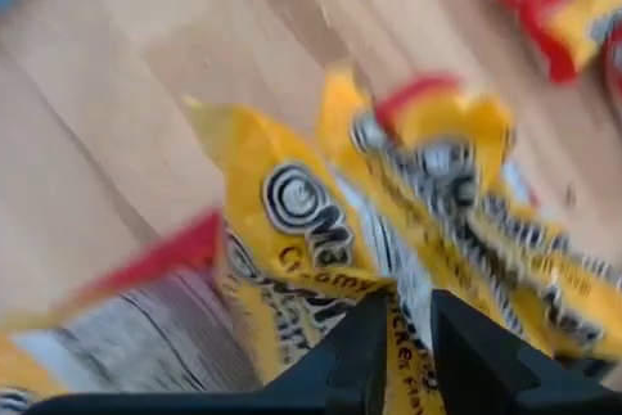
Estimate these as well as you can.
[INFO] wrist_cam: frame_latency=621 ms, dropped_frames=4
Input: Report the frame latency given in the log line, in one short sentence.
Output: The frame latency is 621 ms.
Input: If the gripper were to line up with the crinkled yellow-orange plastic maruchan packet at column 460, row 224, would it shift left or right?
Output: right
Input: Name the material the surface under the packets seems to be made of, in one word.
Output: Wood
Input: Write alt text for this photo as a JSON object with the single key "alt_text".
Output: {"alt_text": "Blurry close-up of crinkled yellow and red food packets on a light wooden surface, with dark gripper fingers at the bottom edge."}
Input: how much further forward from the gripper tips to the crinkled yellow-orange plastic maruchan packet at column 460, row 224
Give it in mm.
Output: 30 mm
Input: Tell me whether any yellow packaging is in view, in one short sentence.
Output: Yes, there is yellow packaging in view.
